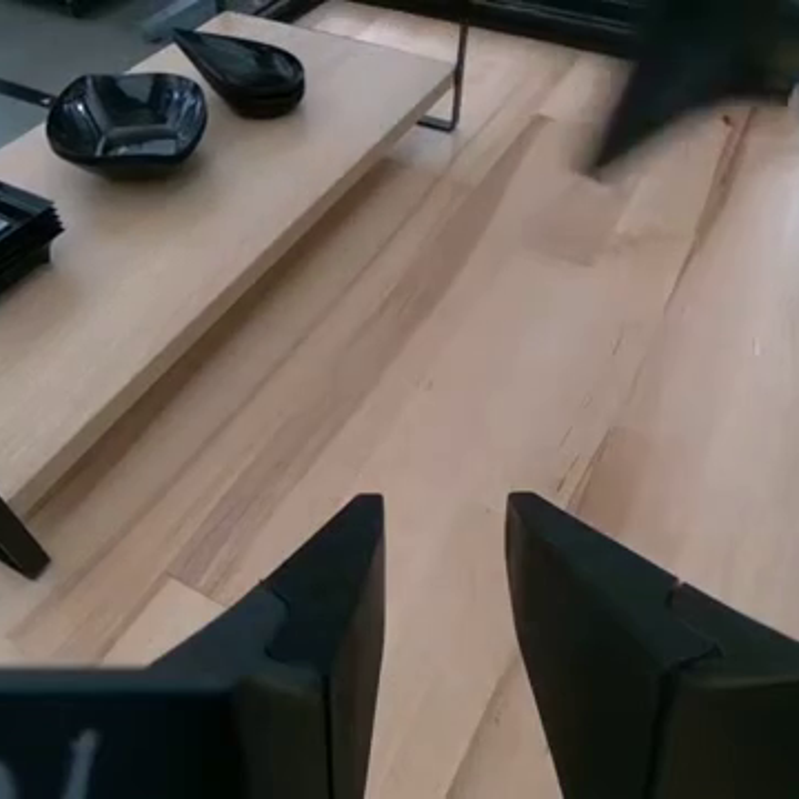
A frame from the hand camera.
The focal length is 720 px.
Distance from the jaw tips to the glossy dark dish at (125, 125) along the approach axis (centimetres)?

32.0 cm.

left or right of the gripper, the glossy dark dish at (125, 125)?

Left.

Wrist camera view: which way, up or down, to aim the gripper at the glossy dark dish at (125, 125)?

Up.

